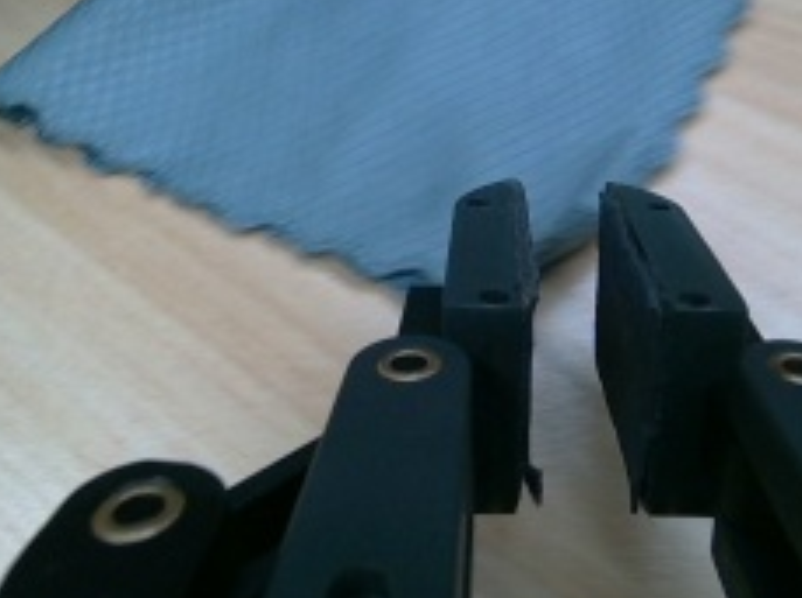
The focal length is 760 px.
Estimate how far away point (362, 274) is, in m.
0.13
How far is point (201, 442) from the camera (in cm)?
11.5
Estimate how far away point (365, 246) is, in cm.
13.1
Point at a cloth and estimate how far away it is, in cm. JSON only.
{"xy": [422, 19], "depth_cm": 15.9}
